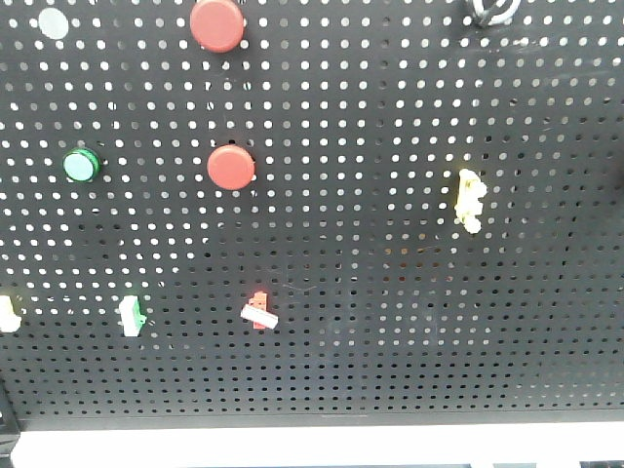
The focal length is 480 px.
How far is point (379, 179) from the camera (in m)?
0.431
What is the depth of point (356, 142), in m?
0.415
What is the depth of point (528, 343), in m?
0.515
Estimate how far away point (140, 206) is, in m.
0.434
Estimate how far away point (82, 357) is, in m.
0.514
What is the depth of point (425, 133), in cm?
41.2
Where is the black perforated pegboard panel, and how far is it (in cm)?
(228, 213), 44.0 cm
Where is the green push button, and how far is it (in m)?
(80, 165), 0.406 m
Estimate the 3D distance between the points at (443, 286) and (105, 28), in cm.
37.5
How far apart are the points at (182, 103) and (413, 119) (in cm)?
19.3
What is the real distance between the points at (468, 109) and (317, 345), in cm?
27.8
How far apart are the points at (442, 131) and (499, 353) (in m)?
0.261
